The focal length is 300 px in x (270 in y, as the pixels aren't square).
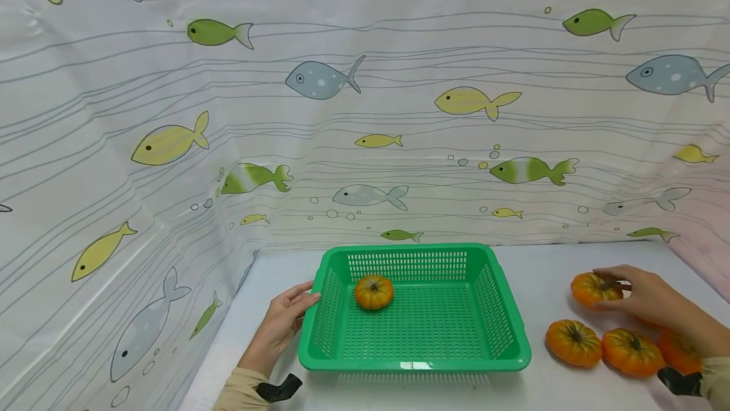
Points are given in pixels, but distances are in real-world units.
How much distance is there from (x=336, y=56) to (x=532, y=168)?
449 millimetres

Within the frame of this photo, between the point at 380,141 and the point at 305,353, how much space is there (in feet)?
1.38

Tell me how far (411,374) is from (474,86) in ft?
1.83

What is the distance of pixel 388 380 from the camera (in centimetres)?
51.0

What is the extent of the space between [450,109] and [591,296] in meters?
0.45

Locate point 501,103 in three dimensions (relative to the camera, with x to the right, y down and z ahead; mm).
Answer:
(244, -203, 528)

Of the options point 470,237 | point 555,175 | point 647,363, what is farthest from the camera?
point 470,237

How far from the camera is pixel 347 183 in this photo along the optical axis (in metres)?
0.65

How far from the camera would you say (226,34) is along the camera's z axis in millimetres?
460

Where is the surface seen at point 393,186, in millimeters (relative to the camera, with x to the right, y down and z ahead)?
(63, -46, 655)

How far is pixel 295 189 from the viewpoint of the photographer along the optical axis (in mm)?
656

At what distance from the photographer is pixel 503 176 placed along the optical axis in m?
0.62

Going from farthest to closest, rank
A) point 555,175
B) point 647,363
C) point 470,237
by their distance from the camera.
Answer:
point 470,237 → point 555,175 → point 647,363

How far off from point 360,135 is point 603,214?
565 millimetres

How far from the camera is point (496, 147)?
58.2cm

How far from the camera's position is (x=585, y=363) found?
18.72 inches

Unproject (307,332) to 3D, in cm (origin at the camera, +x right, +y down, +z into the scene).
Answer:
(-9.1, 22.7, 49.3)

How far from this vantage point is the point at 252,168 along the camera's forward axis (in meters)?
0.62

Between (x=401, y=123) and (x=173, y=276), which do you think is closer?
(x=173, y=276)

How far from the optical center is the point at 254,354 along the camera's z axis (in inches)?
18.77

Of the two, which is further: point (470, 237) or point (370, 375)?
point (470, 237)

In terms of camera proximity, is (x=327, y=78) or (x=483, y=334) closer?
(x=327, y=78)

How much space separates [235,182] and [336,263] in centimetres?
27.0
